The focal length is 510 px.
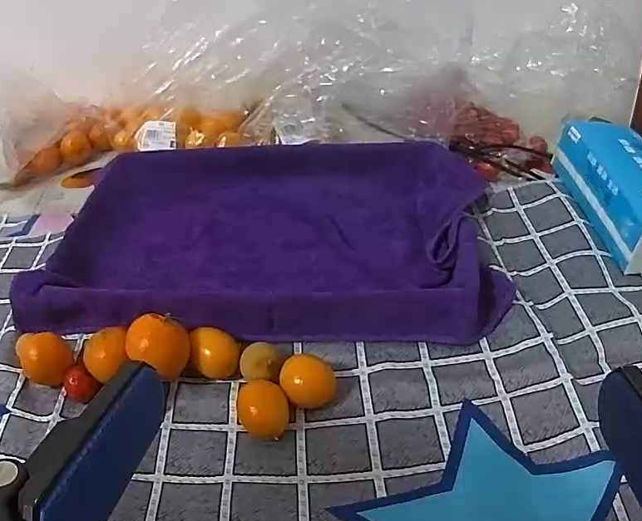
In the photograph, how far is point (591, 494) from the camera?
23.5 cm

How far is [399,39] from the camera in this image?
39.0cm

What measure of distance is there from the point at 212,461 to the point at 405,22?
352 mm

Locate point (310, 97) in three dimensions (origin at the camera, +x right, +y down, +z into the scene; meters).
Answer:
(-0.012, -0.160, 0.490)

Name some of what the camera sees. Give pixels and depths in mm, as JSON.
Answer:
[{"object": "purple towel", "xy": [256, 237], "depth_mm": 436}, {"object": "blue tissue pack", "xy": [630, 195], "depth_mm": 349}, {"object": "small red tomato", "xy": [81, 384], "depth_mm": 310}]

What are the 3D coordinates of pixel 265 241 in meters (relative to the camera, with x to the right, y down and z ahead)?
(-0.047, -0.016, 0.431)

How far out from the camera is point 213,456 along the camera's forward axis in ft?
0.940

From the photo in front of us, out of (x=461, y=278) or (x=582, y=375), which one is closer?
(x=582, y=375)

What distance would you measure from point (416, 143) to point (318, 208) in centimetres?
11.5

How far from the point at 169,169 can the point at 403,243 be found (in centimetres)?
24.5

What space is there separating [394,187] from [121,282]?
0.260 m

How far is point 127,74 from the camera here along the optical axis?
0.533 metres

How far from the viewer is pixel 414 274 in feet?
1.266

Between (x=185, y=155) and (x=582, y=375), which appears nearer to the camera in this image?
(x=582, y=375)

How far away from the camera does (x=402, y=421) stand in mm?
295

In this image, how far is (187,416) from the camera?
0.308 meters

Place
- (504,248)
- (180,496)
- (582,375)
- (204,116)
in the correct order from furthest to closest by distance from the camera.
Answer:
(204,116), (504,248), (582,375), (180,496)

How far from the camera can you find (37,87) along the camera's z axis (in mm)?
486
